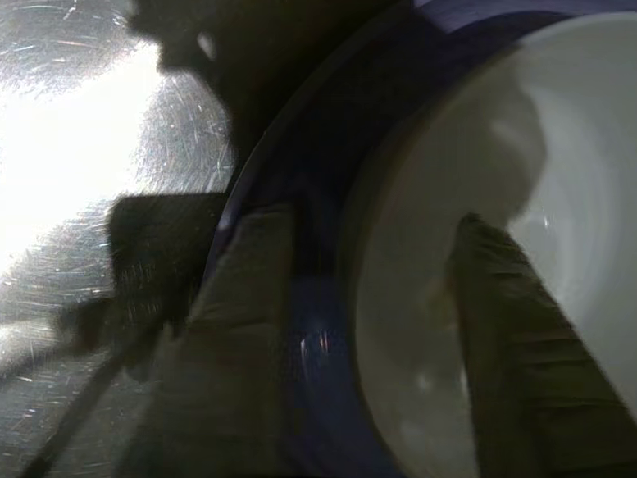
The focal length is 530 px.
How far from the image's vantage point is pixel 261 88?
122mm

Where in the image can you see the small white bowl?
[616,208]

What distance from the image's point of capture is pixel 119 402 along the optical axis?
0.432ft

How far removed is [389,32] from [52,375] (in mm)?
113

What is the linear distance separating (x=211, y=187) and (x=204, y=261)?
0.061ft

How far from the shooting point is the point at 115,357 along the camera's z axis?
12.8 centimetres

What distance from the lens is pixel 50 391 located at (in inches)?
4.94

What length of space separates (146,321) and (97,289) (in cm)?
1.4

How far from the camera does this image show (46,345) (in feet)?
0.404

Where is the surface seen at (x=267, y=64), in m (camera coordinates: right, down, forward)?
(-0.011, -0.039, 0.121)

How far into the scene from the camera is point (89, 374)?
12.8cm

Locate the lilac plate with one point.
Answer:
(303, 166)

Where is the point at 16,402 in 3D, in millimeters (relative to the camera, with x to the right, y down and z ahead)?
(-72, 39, 124)

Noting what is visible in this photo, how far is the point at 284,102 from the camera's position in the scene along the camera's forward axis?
123 mm

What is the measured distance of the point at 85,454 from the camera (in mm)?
132
